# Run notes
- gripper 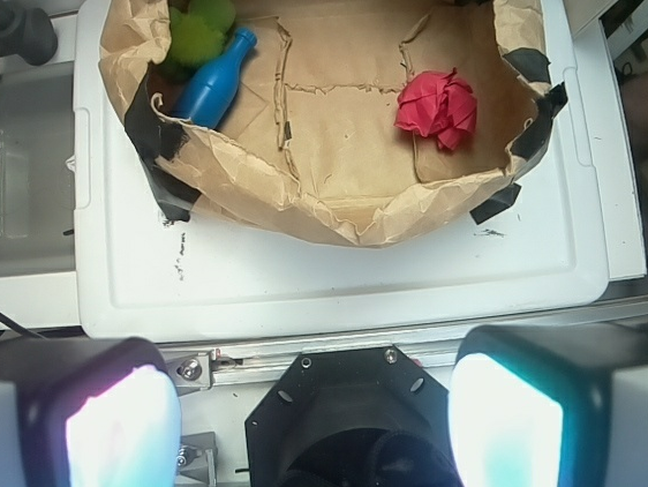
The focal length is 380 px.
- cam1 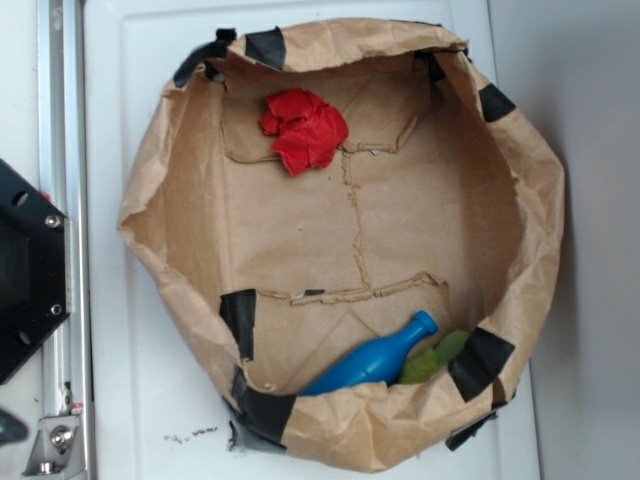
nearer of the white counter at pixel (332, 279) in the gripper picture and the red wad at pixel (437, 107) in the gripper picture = the red wad
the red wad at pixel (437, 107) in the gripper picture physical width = 5.5 cm
